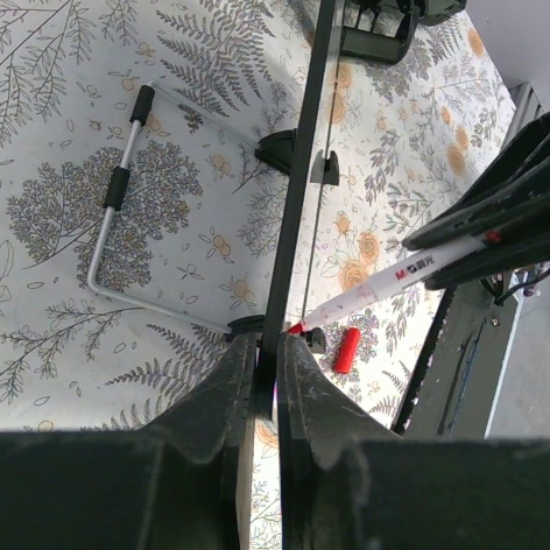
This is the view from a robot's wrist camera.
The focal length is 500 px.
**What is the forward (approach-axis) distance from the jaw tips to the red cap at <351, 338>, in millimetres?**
155 millimetres ahead.

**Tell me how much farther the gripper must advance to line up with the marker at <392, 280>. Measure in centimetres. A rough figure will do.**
Around 4 centimetres forward.

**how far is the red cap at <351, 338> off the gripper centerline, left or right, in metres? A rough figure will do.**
It comes to 0.06 metres to the right.

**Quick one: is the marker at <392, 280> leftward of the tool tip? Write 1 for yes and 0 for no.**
0

